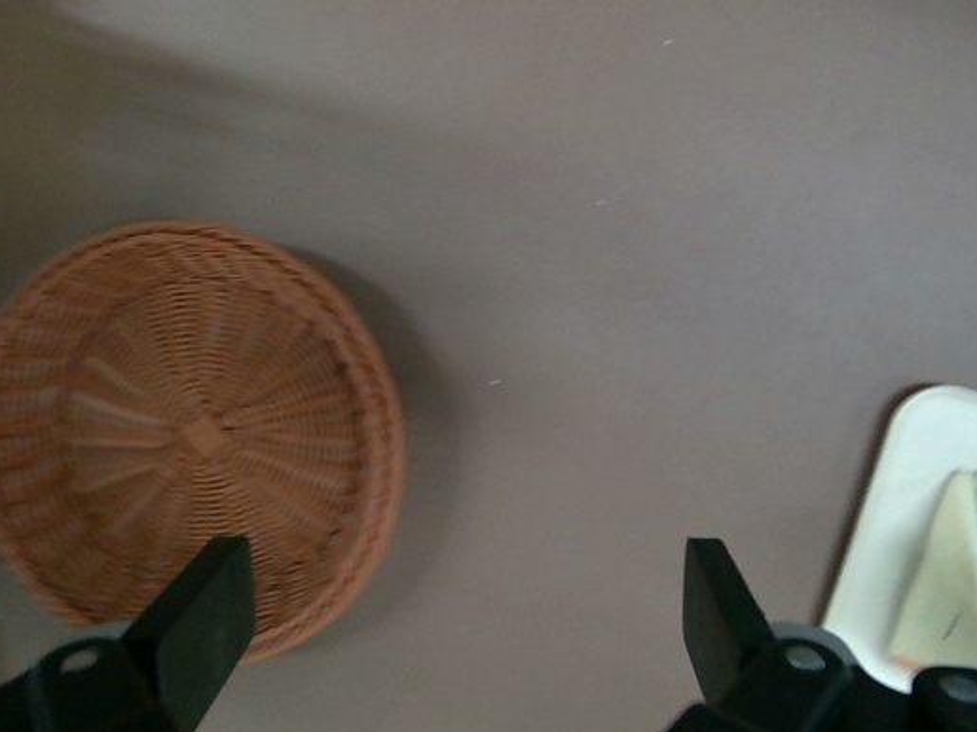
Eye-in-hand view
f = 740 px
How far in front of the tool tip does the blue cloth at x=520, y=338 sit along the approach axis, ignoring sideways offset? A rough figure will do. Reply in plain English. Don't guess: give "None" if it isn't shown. None
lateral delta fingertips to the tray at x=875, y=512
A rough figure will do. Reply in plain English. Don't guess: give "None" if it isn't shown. Should be 10 in right.
